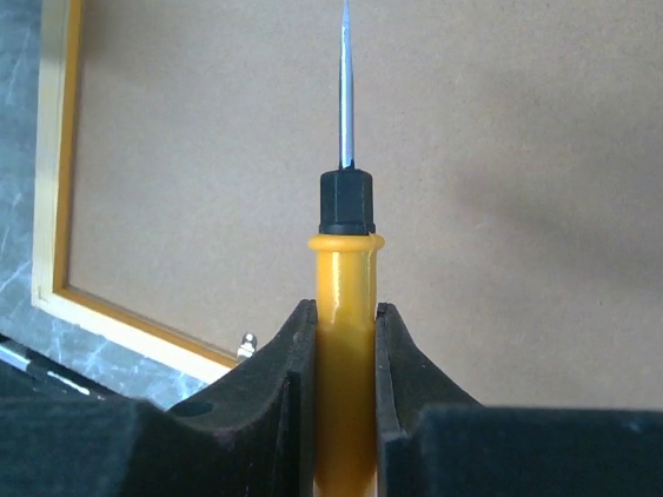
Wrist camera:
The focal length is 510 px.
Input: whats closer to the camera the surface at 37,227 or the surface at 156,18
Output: The surface at 156,18.
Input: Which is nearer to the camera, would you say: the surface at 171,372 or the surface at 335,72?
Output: The surface at 335,72.
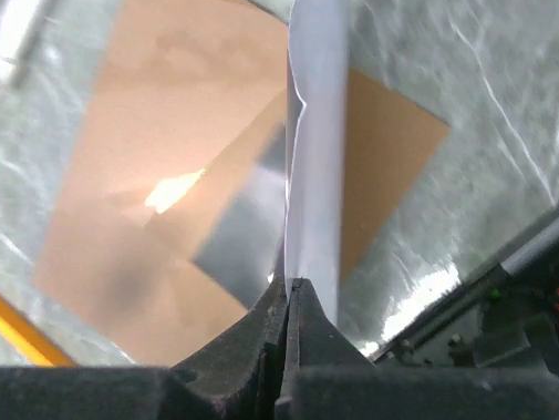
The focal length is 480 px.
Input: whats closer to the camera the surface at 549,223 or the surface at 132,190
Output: The surface at 549,223.
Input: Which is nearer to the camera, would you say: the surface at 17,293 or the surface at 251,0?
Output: The surface at 251,0.
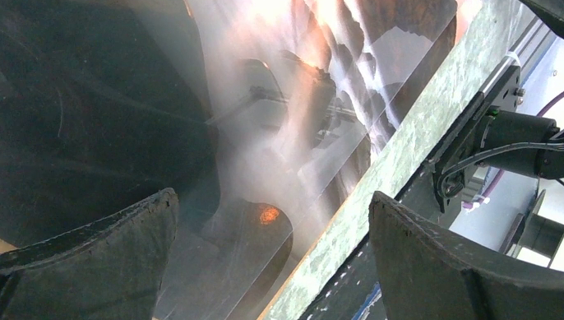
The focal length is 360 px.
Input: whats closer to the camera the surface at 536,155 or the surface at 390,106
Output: The surface at 390,106.
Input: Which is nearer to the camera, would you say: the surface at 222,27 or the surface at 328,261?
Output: The surface at 222,27.
